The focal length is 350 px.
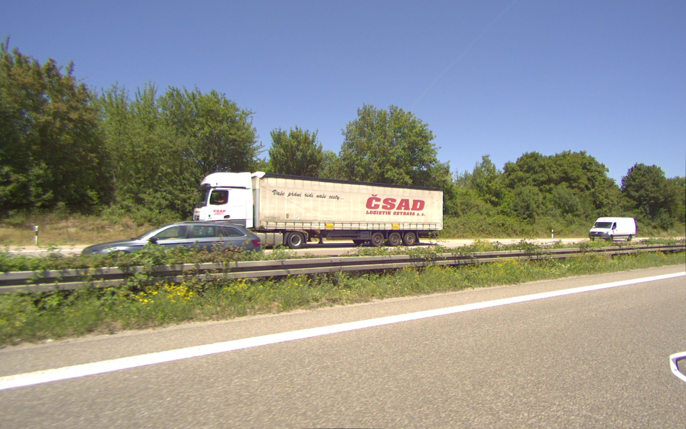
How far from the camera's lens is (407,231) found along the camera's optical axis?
79.3 ft

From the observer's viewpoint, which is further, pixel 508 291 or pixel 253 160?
pixel 253 160

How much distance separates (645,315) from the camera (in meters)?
5.83

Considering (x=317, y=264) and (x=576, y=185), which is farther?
(x=576, y=185)

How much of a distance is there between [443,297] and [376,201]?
15945 mm

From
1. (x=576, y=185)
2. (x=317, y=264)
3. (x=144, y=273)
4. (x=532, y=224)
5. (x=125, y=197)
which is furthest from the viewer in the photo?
(x=576, y=185)

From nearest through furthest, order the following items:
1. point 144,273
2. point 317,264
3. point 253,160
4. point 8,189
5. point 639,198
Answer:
1. point 144,273
2. point 317,264
3. point 8,189
4. point 253,160
5. point 639,198

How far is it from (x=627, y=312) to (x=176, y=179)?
2911 centimetres

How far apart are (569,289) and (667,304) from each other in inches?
65.3

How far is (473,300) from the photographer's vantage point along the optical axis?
21.7 feet

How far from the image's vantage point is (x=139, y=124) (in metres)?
25.9

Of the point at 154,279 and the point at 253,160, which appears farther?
the point at 253,160

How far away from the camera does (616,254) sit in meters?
14.8

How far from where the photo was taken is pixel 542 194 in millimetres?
53945

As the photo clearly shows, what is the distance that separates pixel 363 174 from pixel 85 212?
3192cm

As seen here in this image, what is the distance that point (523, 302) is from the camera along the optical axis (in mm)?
6643

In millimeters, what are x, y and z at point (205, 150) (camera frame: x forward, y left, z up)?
(27863, 11051, 5073)

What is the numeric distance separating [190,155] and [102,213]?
7.40 m

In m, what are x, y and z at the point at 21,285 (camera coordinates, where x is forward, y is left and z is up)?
(4.95, 4.55, -0.92)

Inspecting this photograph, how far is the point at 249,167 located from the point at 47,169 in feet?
49.1

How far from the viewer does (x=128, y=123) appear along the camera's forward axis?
26.6 metres

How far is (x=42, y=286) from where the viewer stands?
505cm

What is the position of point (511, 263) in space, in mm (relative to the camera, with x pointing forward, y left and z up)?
(10004, -4724, -1267)
